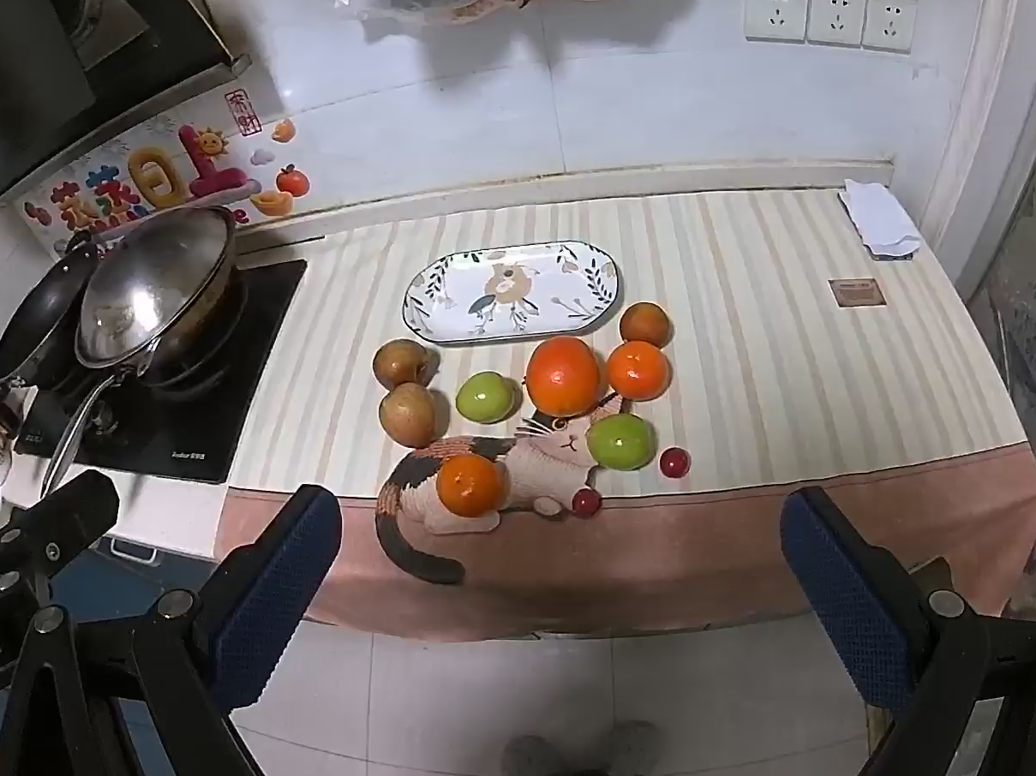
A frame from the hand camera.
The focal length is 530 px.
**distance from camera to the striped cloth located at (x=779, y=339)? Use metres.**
0.587 metres

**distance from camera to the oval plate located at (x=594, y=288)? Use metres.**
0.659 metres

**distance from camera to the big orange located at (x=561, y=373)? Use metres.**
0.526 metres

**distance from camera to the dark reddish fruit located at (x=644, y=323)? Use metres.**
0.572 metres

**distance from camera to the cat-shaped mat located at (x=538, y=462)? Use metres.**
0.528 metres

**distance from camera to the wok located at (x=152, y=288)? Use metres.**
0.536 metres

